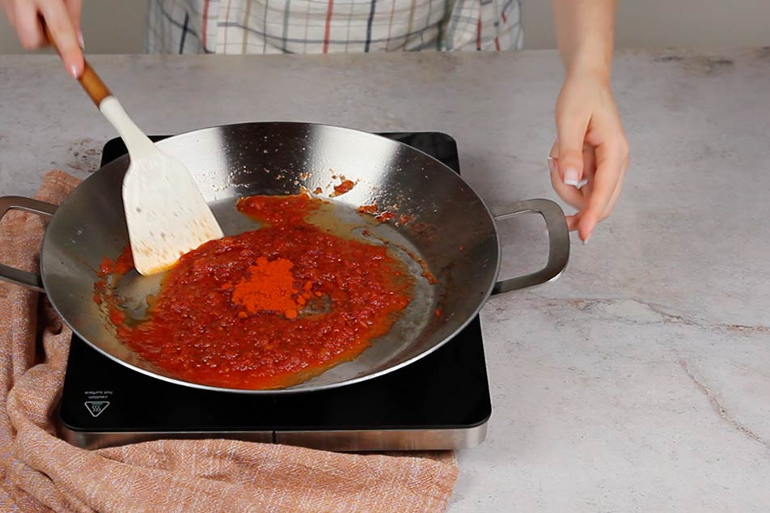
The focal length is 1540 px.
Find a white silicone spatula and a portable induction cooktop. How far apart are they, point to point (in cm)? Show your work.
White silicone spatula: at (153, 192), depth ≈ 116.7 cm
Portable induction cooktop: at (291, 417), depth ≈ 104.4 cm
Difference in the image plane ≈ 19.2 cm
Depth difference = 116.7 - 104.4 = 12.3 cm
Straight-line distance = √(difference in the image plane² + depth difference²) = √(19.2² + 12.3²) = 22.8 cm
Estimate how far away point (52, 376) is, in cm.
109.0
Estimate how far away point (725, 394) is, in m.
1.104
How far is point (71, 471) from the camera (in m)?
1.010
